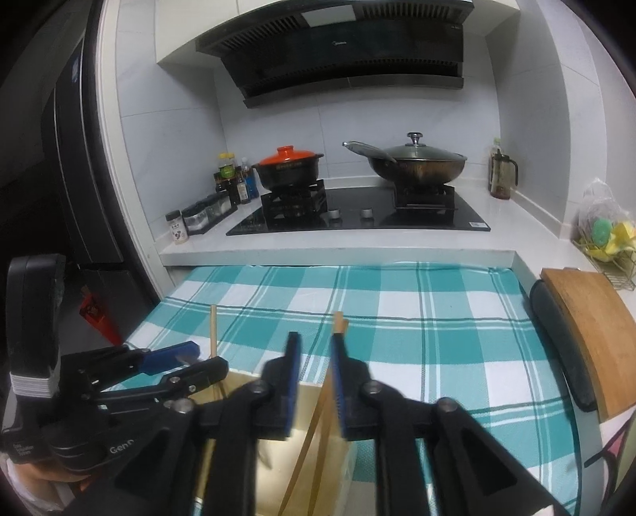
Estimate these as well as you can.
1. Need the closer of the point at (x=345, y=202) and the point at (x=233, y=281) to the camera. Answer in a sentence.
Comparing how far the point at (x=345, y=202) and the point at (x=233, y=281) are from the camera, the nearer is the point at (x=233, y=281).
2. How much distance separates the camera from the point at (x=175, y=125)? Answer in a sentence.
The distance from the camera to the point at (x=175, y=125) is 695 mm.
3. Relative to the camera, is the point at (x=224, y=344) nearer than the point at (x=269, y=183)? True or false?
True
4. How distant is the point at (x=481, y=140) from the point at (x=224, y=344)? Answer in a sentence.
The point at (x=481, y=140) lies at a distance from the point at (x=224, y=344) of about 1134 mm.
5. distance camera the point at (x=481, y=140)
Answer in a sentence.
The camera's distance to the point at (x=481, y=140) comes out to 720 mm.
6. What's the z-distance of the point at (x=162, y=359) from the camera? Answer in a sentence.
The depth of the point at (x=162, y=359) is 159 mm.
